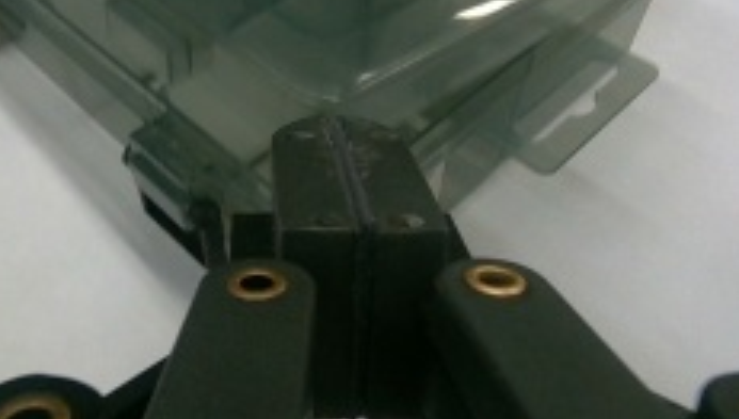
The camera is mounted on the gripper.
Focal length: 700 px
Distance of the surface at [49, 110] from the lens? In cm, please.
19.0
Can you tell me which is farther away, the surface at [667, 270] or the surface at [417, 295]?
surface at [667, 270]
camera to the surface at [196, 59] distance pls
In cm, please.
14.0
How far into the scene is the surface at [609, 100], counting from the camera? In cm, please.
15.2
Which is closer to the camera if you compare the surface at [529, 100] and the surface at [548, 225]?
surface at [529, 100]
